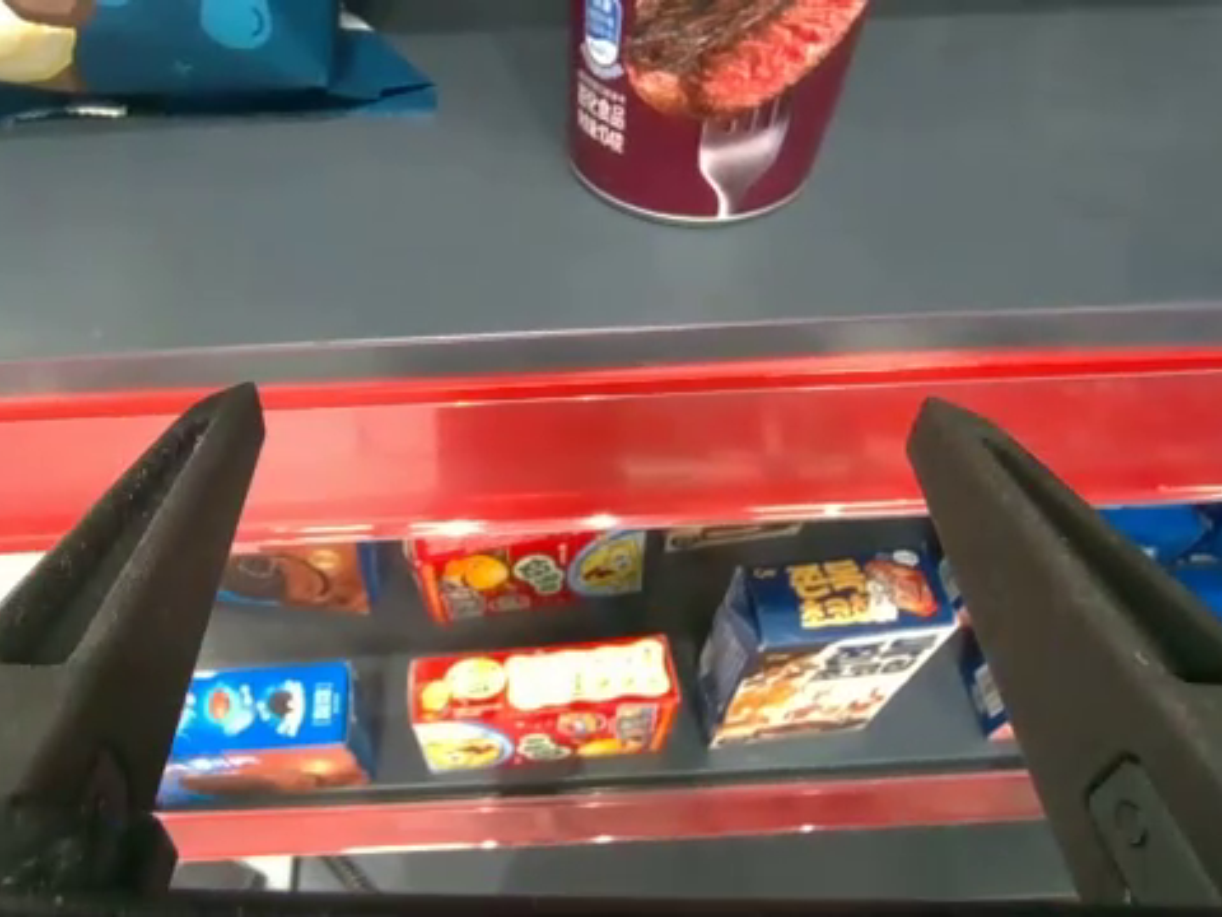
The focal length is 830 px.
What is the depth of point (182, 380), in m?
0.195
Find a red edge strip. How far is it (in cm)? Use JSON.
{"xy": [986, 798], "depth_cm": 50.5}
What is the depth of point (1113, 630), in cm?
8.1
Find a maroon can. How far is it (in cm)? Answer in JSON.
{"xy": [703, 75], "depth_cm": 18.1}
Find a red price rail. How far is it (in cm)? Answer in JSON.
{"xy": [749, 441], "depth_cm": 19.8}
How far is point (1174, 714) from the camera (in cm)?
7.3
